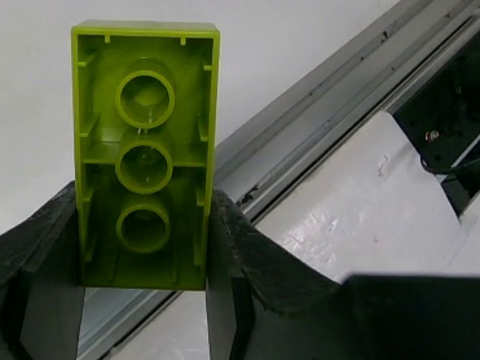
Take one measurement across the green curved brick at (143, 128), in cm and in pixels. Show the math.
Actual size ≈ 6.5 cm
Edges: (139, 287), (146, 23)
Size in the image = √((146 - 139)² + (287 - 23)²) = 264 px
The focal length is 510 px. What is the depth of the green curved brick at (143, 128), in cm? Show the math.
Distance from the camera = focal length × actual size / size in the image = 510 × 6.5 / 264 = 12.6 cm
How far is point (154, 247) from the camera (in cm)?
12.5
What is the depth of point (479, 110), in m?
0.471
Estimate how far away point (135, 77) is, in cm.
11.1
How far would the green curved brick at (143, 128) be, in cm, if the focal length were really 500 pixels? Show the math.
Distance from the camera = focal length × actual size / size in the image = 500 × 6.5 / 264 = 12.3 cm
